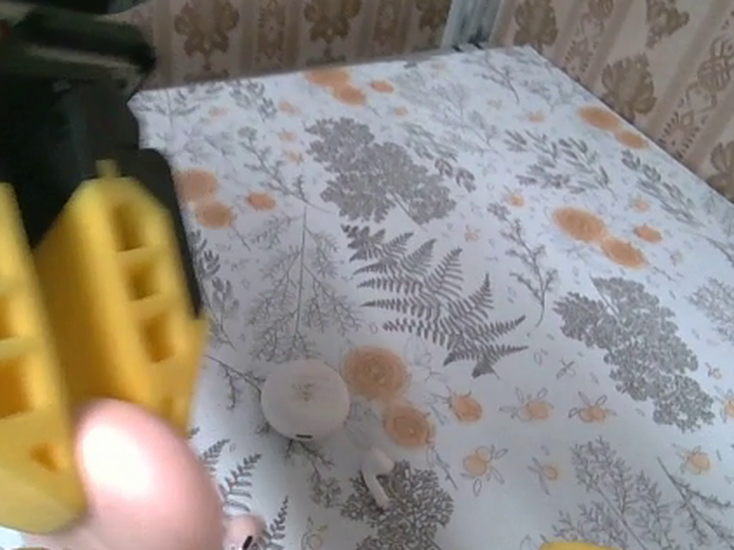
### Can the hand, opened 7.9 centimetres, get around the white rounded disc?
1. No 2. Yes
2

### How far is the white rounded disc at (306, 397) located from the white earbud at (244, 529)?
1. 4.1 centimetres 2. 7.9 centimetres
2

